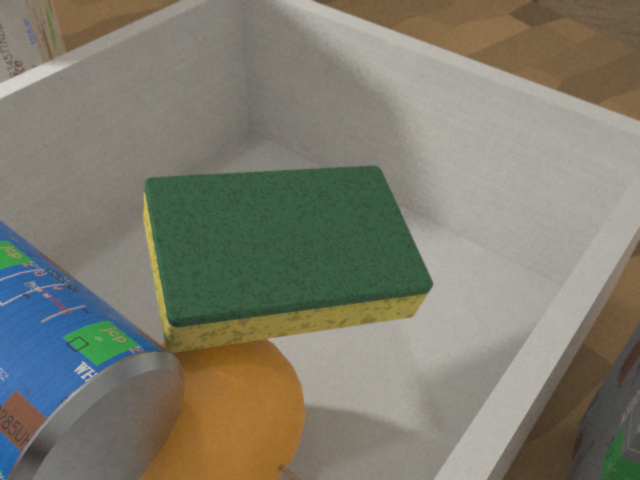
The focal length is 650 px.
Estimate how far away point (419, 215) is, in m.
0.45
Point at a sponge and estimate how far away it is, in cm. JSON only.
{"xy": [278, 254], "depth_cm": 27.1}
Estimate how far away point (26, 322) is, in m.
0.20
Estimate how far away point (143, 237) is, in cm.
42.6
